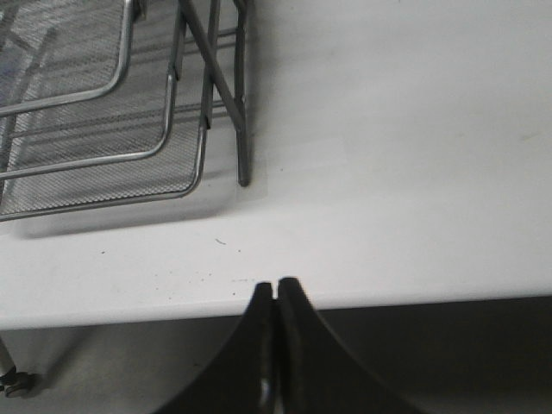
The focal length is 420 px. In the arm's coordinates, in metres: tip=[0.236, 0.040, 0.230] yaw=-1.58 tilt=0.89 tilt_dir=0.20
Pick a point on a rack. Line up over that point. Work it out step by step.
Rack: pixel (54, 146)
Where the gripper would land: (363, 387)
Gap right in the image ≈ -0.310 m
Gap up in the image ≈ 0.259 m
Image right, in the arm's axes = (cos(yaw), sin(yaw)) = (cos(-1.58), sin(-1.58)) = (-0.009, -1.000)
Image up, in the arm's axes = (-sin(yaw), cos(yaw)) = (1.000, -0.009)
Move = gap right × image right + gap up × image up = -0.310 × (-0.009, -1.000) + 0.259 × (1.000, -0.009) = (0.262, 0.308) m
New position = tip + move = (0.236, 0.040) + (0.262, 0.308) = (0.498, 0.348) m
Length of the move = √(0.262² + 0.308²) = 0.404 m
Already lined up (within 0.02 m)? 0.404 ≥ 0.02, so no
